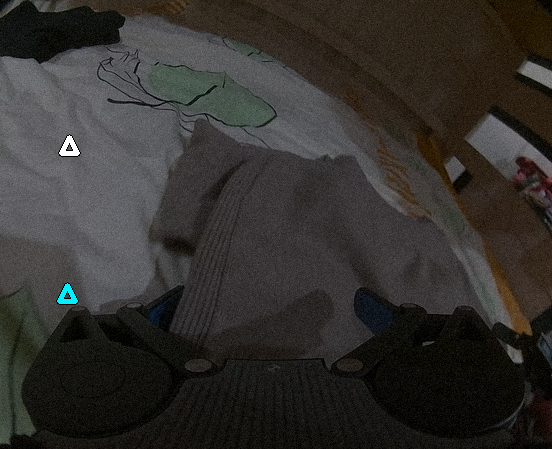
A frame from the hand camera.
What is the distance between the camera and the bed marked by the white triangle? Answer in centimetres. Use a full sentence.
From where the picture was taken, the bed marked by the white triangle is about 14.0 centimeters away.
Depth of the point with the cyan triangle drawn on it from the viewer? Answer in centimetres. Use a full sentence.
From the look of it, the point with the cyan triangle drawn on it is 9.0 centimeters from the camera.
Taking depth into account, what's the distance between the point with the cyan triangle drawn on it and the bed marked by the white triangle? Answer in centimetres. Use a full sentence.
Measured point to point, the point with the cyan triangle drawn on it and the bed marked by the white triangle are 12.2 centimeters apart.
